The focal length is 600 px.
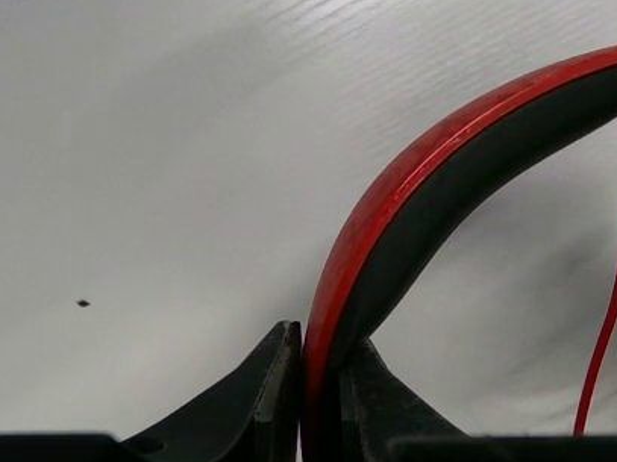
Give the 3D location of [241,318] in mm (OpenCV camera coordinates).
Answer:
(-28, 38, 255)

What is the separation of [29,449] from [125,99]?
0.227m

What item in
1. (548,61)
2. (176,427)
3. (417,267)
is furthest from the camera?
(548,61)

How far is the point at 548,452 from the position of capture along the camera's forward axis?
0.031 metres

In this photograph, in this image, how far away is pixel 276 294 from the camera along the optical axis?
25.3 cm

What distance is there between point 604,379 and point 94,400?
22.6cm

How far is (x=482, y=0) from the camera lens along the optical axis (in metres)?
0.234

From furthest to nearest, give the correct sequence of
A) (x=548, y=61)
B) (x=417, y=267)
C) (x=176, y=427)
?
(x=548, y=61), (x=417, y=267), (x=176, y=427)

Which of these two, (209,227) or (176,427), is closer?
(176,427)

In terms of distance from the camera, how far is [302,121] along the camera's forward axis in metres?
0.242

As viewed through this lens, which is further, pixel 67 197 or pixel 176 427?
pixel 67 197

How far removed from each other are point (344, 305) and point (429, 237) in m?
0.021

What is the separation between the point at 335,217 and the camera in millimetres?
247

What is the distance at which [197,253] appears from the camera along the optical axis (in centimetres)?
25.1

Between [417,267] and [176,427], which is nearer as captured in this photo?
[176,427]

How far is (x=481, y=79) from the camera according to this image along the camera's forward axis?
238 mm

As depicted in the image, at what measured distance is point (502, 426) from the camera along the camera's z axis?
0.258m

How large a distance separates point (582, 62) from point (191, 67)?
16.6 cm

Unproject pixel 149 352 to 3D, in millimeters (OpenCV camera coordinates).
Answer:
(-69, 53, 258)

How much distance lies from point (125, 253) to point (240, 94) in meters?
0.081

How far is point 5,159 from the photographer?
0.248 metres

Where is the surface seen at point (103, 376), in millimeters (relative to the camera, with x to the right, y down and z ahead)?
(-89, 64, 260)

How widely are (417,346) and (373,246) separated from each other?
156 mm
